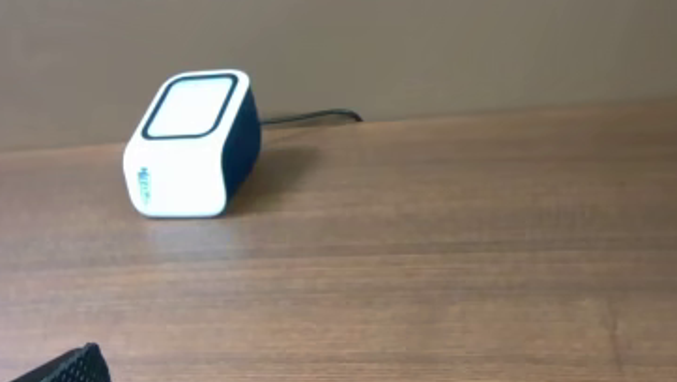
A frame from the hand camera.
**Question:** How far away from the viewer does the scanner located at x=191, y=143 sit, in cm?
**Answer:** 49.9 centimetres.

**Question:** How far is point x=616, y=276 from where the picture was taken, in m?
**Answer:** 0.358 metres.

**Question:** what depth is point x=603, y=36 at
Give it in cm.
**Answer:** 54.1 centimetres.

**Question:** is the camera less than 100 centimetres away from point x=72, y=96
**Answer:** Yes.

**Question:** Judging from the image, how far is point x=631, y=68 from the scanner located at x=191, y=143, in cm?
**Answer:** 40.9 centimetres.

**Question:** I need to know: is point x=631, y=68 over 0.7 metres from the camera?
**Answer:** No.

